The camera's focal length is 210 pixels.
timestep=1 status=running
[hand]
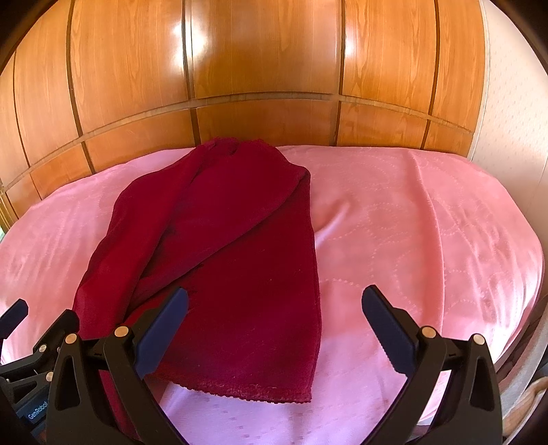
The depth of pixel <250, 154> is 17.6 inches.
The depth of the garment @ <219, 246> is 10.8 inches.
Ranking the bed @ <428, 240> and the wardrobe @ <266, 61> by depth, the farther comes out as the wardrobe.
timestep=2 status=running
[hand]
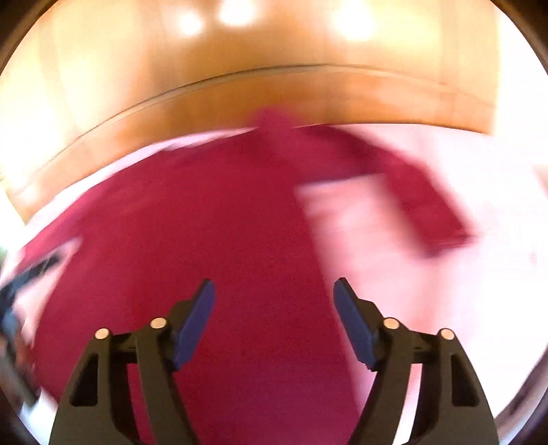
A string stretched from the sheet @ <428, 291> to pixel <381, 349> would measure 6.3 inches.
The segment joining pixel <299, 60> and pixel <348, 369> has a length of 24.0 inches.
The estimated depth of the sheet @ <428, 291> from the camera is 6.6 inches.
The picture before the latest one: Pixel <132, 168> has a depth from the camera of 19.3 inches.
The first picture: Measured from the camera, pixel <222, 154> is 17.3 inches away.
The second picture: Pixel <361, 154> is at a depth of 13.7 inches.
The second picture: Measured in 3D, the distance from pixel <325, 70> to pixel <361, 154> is 11.6 inches.
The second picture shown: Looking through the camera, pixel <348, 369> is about 5.4 inches away.
